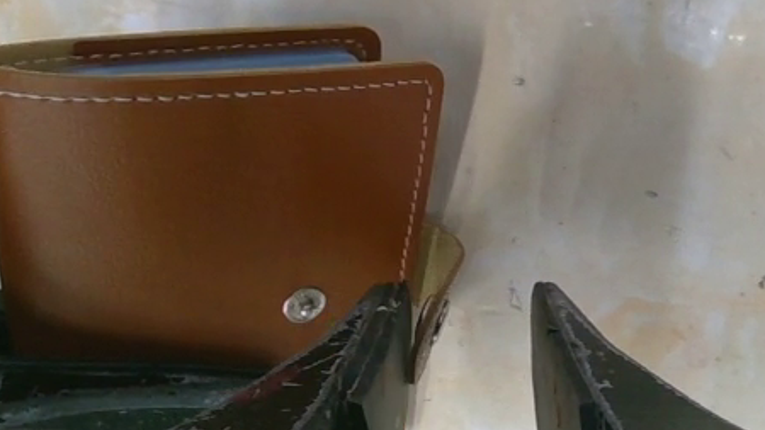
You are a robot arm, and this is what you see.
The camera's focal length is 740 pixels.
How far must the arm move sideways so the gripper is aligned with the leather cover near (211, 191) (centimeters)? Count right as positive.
-4.3
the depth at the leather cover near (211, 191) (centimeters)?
12.7
